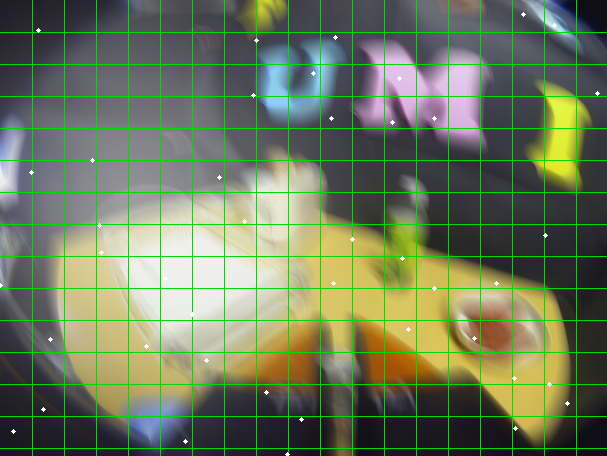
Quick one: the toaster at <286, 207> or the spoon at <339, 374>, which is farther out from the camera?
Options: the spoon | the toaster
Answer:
the toaster
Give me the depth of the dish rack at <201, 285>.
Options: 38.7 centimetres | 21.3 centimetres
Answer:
38.7 centimetres
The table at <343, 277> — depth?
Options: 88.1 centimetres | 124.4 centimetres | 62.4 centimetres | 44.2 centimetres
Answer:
44.2 centimetres
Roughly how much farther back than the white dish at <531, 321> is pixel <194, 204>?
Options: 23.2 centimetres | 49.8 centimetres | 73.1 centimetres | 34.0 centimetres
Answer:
49.8 centimetres
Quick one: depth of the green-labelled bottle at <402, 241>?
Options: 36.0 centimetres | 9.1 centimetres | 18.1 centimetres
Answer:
36.0 centimetres
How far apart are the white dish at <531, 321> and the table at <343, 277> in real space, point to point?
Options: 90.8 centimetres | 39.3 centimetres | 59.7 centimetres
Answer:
39.3 centimetres
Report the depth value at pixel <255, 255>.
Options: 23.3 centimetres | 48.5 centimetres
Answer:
48.5 centimetres
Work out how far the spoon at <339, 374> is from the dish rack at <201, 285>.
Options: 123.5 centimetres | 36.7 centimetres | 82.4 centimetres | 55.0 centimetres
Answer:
36.7 centimetres
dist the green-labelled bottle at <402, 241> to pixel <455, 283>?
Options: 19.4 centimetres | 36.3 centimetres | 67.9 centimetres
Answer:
19.4 centimetres
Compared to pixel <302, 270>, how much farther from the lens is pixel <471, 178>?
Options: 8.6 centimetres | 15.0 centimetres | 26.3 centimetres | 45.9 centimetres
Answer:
15.0 centimetres
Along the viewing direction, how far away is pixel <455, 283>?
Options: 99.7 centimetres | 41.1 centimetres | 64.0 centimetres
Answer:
41.1 centimetres
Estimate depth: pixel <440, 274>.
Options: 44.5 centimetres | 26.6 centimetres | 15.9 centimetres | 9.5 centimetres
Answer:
44.5 centimetres
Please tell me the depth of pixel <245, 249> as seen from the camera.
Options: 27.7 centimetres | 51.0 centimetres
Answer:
51.0 centimetres
